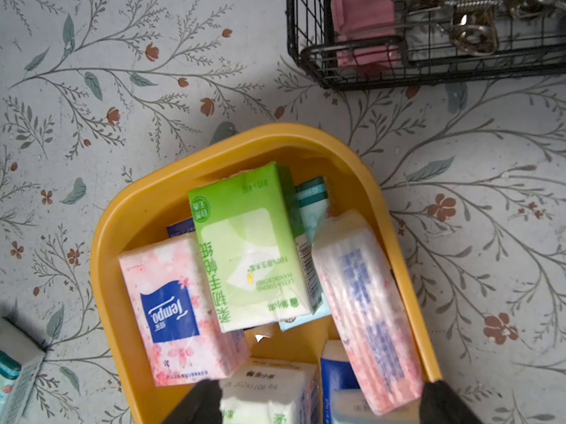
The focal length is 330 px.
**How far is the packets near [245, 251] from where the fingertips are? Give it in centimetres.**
9.1 centimetres.

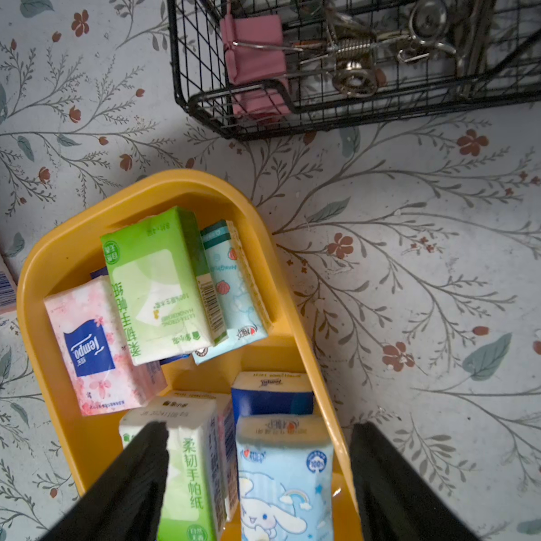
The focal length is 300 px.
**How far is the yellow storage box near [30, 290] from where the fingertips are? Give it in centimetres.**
17.6 centimetres.

